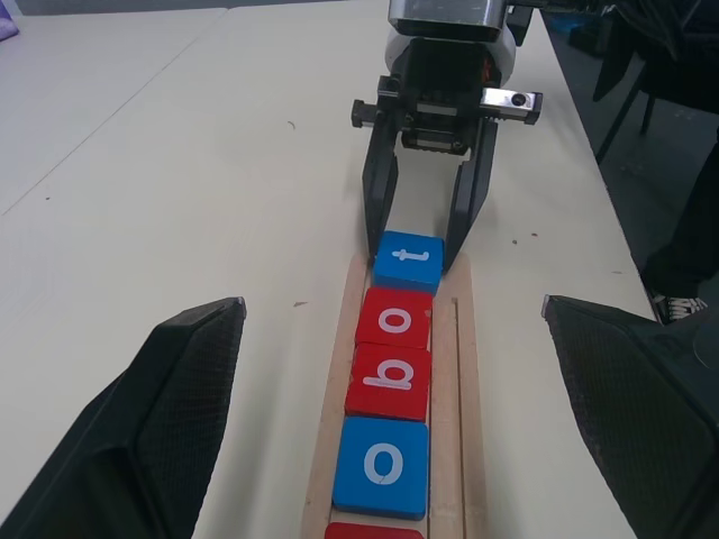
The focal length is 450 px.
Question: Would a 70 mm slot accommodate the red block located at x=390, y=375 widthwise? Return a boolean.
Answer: True

